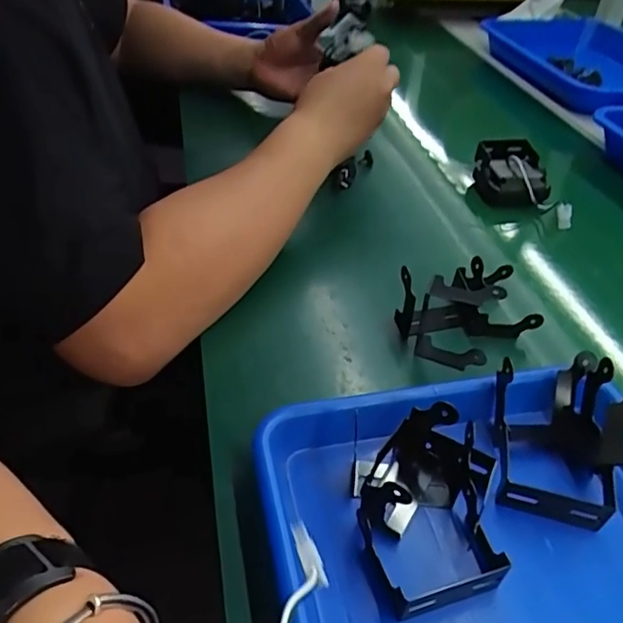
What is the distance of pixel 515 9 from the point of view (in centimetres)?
107.9

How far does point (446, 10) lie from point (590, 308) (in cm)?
88.0

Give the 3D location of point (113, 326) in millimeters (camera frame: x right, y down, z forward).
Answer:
(-129, 10, 368)

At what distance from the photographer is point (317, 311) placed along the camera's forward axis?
47.3cm

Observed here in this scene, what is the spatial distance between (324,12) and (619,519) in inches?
23.39

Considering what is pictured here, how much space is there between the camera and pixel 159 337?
0.390 meters

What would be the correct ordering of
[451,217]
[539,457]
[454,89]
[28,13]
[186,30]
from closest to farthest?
[539,457] < [28,13] < [451,217] < [186,30] < [454,89]

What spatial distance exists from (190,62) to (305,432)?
2.100 ft

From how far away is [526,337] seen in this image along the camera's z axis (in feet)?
1.498

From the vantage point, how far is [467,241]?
0.562 metres

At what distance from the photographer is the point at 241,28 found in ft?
2.948

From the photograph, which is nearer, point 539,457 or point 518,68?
point 539,457

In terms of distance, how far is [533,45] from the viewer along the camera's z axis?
1046 mm

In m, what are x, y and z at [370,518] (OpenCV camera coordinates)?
(0.031, 0.110, 0.298)

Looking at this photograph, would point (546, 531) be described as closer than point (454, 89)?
Yes

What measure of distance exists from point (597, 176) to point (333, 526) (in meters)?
0.618

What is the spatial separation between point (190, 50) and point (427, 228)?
0.475m

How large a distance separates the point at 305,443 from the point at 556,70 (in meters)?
0.879

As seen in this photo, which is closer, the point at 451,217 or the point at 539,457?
the point at 539,457

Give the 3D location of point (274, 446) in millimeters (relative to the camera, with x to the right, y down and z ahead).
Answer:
(-22, 82, 342)

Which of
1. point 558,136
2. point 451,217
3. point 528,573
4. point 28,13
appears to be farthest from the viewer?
point 558,136

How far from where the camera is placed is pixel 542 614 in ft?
0.956

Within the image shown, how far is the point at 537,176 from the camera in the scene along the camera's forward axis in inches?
24.24
